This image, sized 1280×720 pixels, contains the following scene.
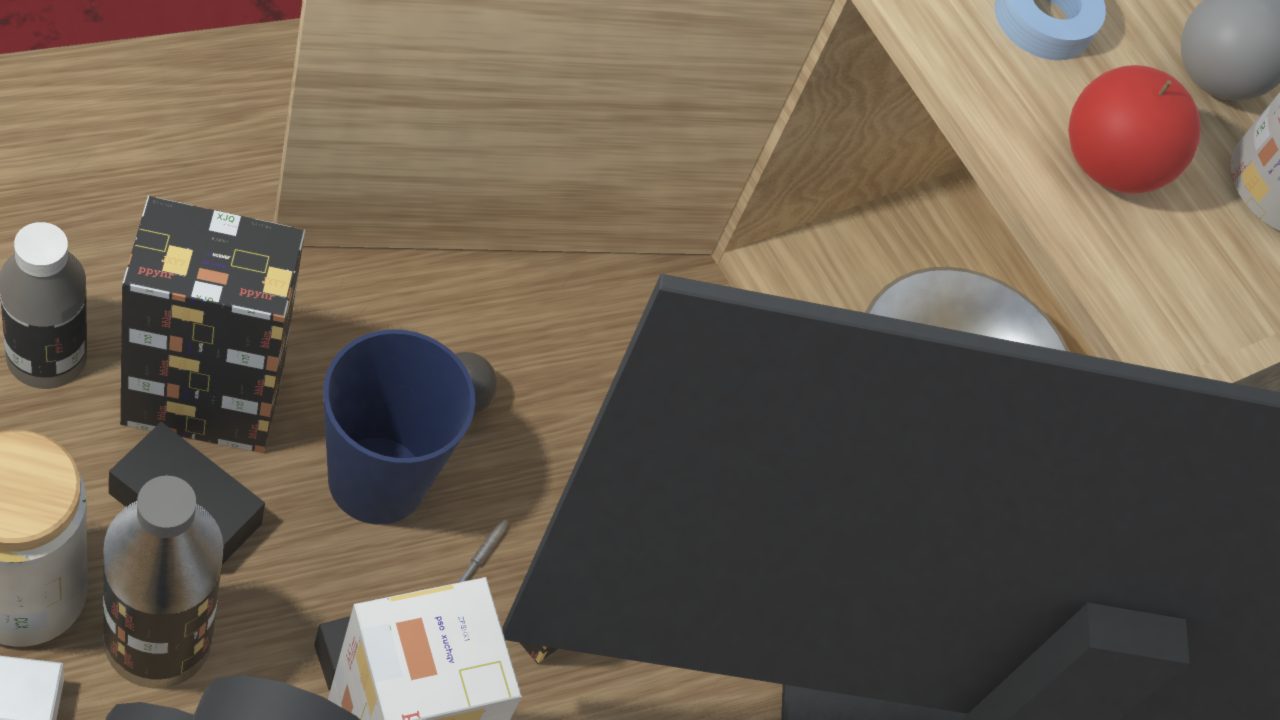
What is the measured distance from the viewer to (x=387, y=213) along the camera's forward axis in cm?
131.9

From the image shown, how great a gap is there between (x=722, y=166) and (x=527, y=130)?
0.471 feet

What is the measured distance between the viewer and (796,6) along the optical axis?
46.48 inches

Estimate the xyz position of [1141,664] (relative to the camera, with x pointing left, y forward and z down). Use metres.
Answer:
(-0.260, 1.017, 0.158)

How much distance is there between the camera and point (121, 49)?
139.1 centimetres

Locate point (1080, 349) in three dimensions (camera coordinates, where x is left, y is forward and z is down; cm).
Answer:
(-32.3, 143.6, -0.8)

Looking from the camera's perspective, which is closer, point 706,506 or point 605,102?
point 706,506

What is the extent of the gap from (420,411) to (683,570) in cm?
28.9

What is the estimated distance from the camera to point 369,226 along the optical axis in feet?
4.36

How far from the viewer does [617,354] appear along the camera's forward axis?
135.9 cm

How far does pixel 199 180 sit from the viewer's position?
1.35 m

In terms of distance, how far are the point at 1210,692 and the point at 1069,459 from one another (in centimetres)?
28.8

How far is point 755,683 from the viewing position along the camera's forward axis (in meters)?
1.26

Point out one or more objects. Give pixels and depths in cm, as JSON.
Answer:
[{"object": "box", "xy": [206, 322], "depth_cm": 113.0}, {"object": "cup", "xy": [392, 418], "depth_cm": 126.3}]

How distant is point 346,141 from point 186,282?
176 millimetres

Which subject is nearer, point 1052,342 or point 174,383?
point 174,383

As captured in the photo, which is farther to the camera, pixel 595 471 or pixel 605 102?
pixel 605 102

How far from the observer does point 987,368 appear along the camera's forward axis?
832 mm
